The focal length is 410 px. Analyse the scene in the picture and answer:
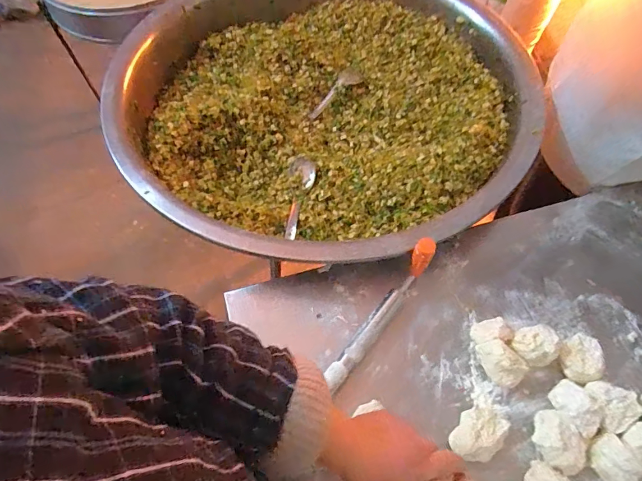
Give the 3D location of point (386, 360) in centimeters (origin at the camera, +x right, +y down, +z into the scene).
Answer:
(8.5, 15.4, 52.3)

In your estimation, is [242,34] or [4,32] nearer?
[242,34]

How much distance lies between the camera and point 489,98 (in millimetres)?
720

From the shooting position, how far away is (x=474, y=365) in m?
0.522

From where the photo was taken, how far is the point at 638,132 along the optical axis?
1.978ft

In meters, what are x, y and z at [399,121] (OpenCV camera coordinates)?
(0.155, -0.233, 0.798)

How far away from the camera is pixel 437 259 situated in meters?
0.588

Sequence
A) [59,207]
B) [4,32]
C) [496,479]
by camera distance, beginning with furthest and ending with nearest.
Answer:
[4,32]
[59,207]
[496,479]

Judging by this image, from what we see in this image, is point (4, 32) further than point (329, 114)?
Yes

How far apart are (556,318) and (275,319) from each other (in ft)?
1.254

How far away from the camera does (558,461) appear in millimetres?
456

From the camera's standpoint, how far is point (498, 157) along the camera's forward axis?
2.137 ft

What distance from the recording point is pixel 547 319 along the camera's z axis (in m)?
0.552

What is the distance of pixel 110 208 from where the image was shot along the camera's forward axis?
151.8cm

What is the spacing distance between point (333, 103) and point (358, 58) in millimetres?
129

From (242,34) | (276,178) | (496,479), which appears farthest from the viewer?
(242,34)

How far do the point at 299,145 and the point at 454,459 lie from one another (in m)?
0.542

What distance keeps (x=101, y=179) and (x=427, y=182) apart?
131.4 cm

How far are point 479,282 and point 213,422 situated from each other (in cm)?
41.2

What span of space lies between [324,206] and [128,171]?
1.024 feet

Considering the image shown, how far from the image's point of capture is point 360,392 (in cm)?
50.8

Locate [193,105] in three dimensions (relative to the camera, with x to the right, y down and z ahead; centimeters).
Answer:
(-22.8, -24.2, 72.8)

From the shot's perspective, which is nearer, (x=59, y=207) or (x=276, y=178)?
(x=276, y=178)
